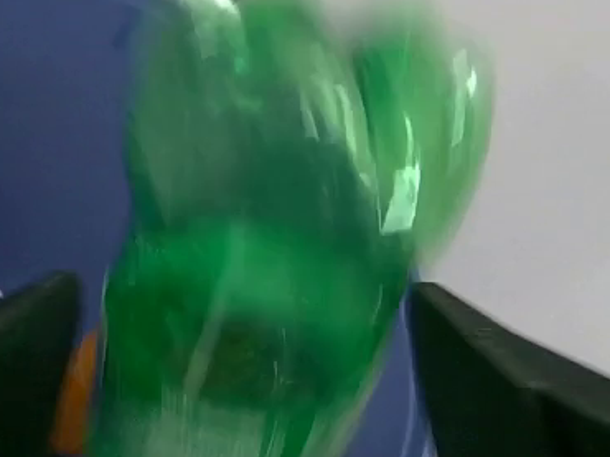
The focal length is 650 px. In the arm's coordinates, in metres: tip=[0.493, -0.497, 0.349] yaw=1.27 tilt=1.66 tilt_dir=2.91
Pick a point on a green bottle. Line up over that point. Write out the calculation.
Green bottle: pixel (267, 299)
Spot straight below the gripper: (240, 294)
Error right in the image ~ -0.005 m (measured parallel to the ground, though from here the point appears right of the landing spot)
Error up in the image ~ -0.014 m
Image right, in the arm's axes = (cos(yaw), sin(yaw)) = (cos(1.27), sin(1.27)) = (0.296, 0.955)
Image up, in the arm's axes = (-sin(yaw), cos(yaw)) = (-0.955, 0.296)
Move = error right * image right + error up * image up = -0.005 * (0.296, 0.955) + (-0.014) * (-0.955, 0.296) = (0.012, -0.009) m
New position = tip + move = (0.493, -0.497) + (0.012, -0.009) = (0.505, -0.506) m
Length of the move = sqrt(0.012**2 + (-0.009)**2) = 0.015 m
Lined up to begin with (within 0.02 m)? 0.015 < 0.02, so yes
